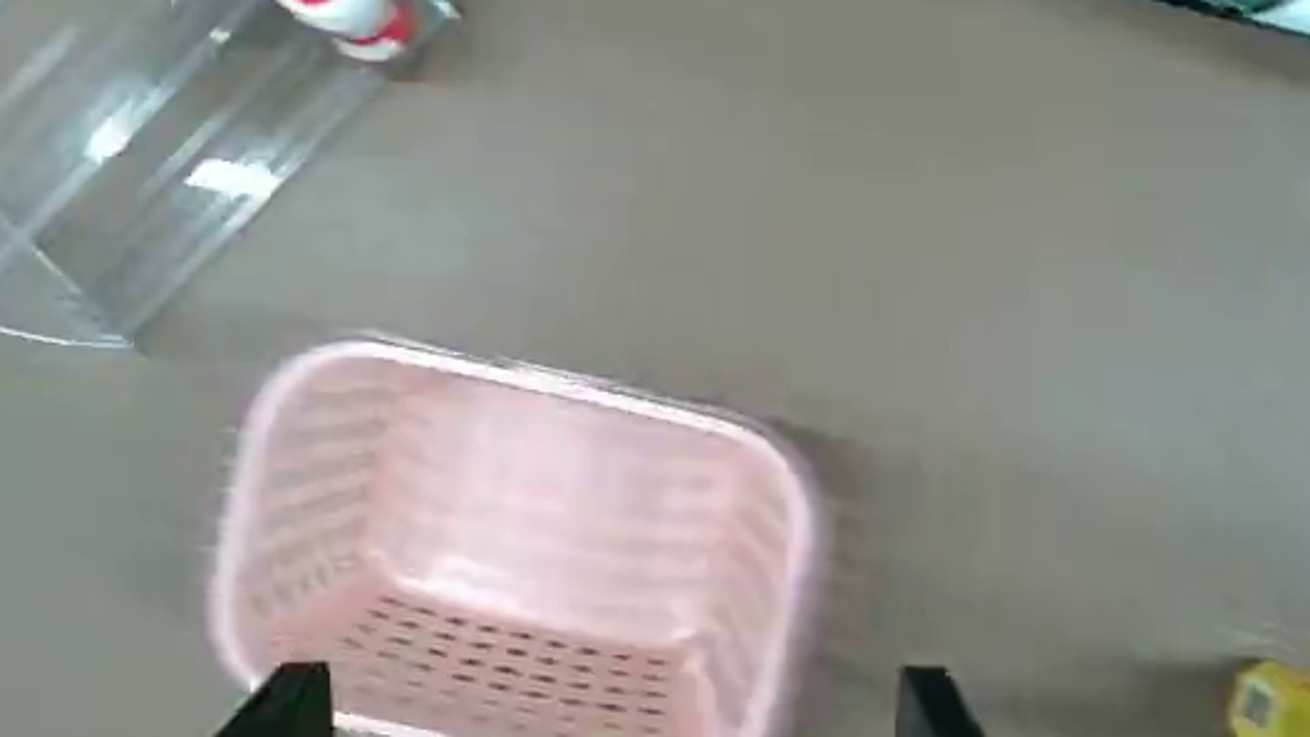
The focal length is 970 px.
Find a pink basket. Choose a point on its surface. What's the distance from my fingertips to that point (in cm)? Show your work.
Where the fingertips would meet: pixel (620, 681), depth: about 15.6 cm
Pink basket: pixel (549, 571), depth: about 64.4 cm
Forward = object depth - fingertip depth = 64.4 - 15.6 = 48.8 cm
Right of the fingertips: about -7.3 cm
Down from the fingertips: about 8.5 cm
Straight-line distance = sqrt(forward^2 + right^2 + down^2) = sqrt(48.8^2 + (-7.3)^2 + 8.5^2) = 50.1 cm
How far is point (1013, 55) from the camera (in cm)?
64.0
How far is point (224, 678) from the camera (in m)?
0.654
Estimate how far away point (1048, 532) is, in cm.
64.9
